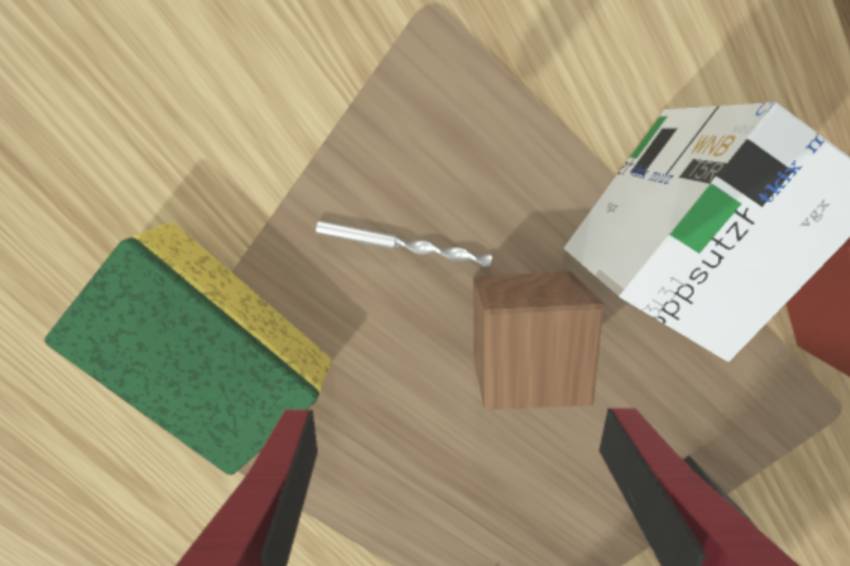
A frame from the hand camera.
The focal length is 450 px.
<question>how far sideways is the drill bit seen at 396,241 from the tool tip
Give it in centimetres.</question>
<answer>left by 1.7</answer>
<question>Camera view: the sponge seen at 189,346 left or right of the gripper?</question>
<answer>left</answer>
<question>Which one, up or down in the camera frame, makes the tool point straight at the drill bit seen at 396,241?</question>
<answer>up</answer>
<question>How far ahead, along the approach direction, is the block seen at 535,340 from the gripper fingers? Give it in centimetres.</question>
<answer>7.0</answer>
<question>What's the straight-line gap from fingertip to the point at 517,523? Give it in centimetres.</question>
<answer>19.4</answer>
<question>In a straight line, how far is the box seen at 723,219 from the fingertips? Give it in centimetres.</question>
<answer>10.1</answer>
